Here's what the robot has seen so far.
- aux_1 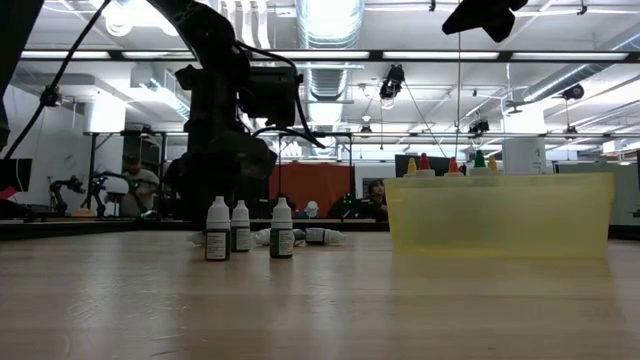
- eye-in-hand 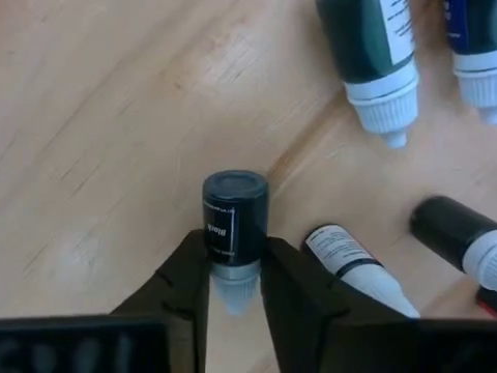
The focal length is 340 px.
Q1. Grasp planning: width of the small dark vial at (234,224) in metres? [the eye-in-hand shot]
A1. 0.017m

